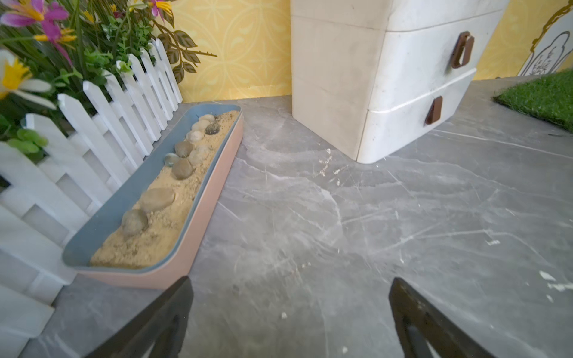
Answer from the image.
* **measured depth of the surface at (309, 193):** 25.8cm.
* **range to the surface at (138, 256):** 17.3cm.
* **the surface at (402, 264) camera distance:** 19.2cm.
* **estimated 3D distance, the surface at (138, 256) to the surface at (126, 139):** 17.9cm.
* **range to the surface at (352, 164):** 29.6cm.
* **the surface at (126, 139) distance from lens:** 27.6cm.
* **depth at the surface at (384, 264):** 19.3cm.
